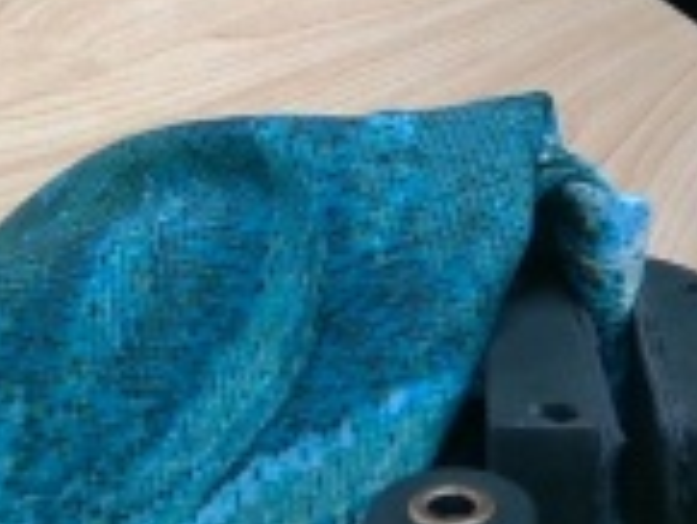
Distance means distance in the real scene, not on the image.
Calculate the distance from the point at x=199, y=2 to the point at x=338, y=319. ~10 inches
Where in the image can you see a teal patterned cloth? x=36, y=444
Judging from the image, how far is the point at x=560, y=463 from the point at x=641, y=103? ~13 inches
